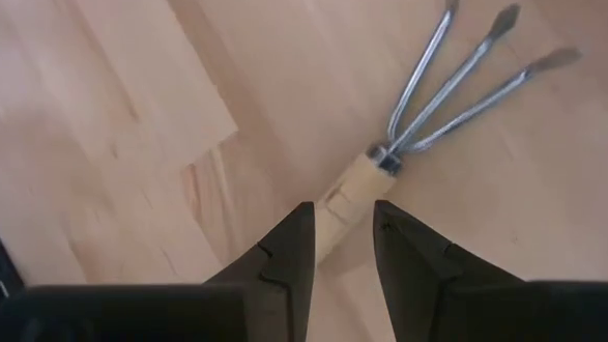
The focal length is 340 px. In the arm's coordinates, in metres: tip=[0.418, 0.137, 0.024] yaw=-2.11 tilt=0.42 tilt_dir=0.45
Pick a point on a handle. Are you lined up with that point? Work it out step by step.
Handle: at (342, 202)
Where the gripper would land: (357, 203)
Error right in the picture ≈ -0.007 m
Error up in the picture ≈ -0.001 m
Picture right, in the arm's axes = (cos(yaw), sin(yaw)) = (cos(-2.11), sin(-2.11)) = (-0.513, -0.858)
Picture up, in the arm's axes = (-sin(yaw), cos(yaw)) = (0.858, -0.513)
Move = error right * picture right + error up * picture up = -0.007 * (-0.513, -0.858) + (-0.001) * (0.858, -0.513) = (0.003, 0.007) m
Target = tip + move = (0.418, 0.137) + (0.003, 0.007) = (0.421, 0.144) m
Distance to move = sqrt(0.003^2 + 0.007^2) = 0.008 m
Lined up (within 0.02 m)? 0.008 < 0.02, so yes
